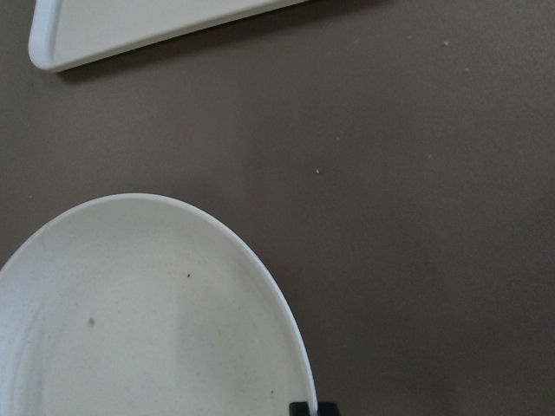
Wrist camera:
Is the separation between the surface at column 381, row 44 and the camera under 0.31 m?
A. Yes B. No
A.

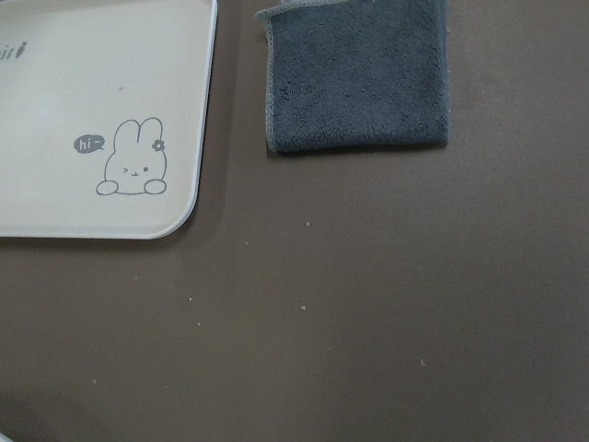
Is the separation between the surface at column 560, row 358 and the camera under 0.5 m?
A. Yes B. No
A.

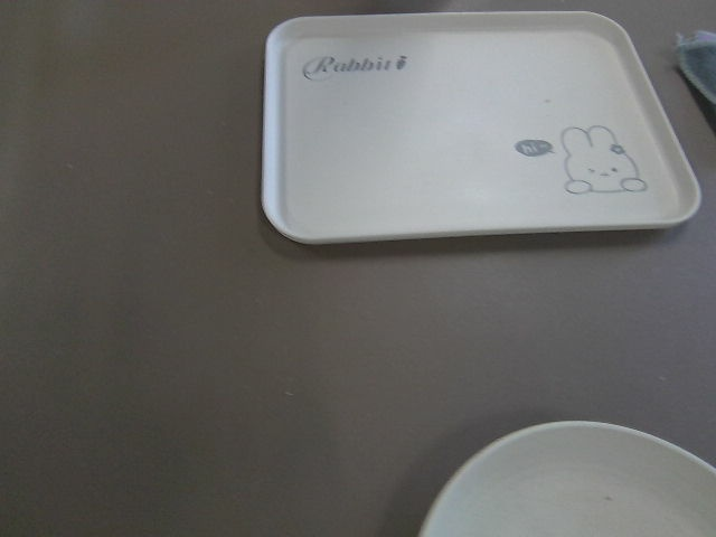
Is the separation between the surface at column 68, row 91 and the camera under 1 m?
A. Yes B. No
A.

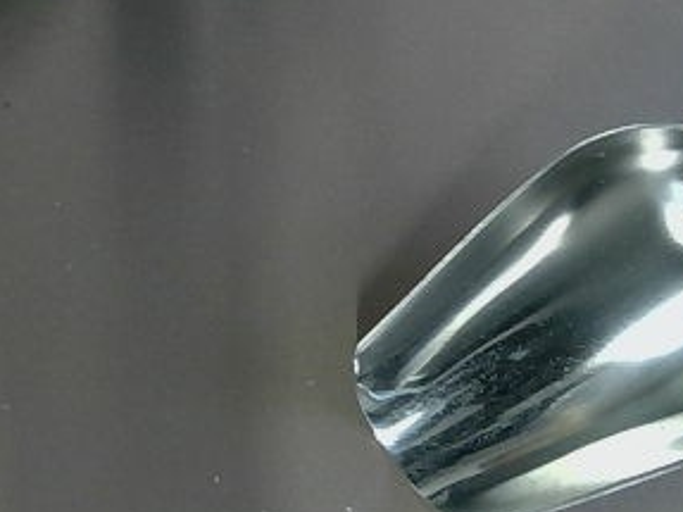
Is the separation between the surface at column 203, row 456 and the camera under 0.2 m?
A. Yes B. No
B.

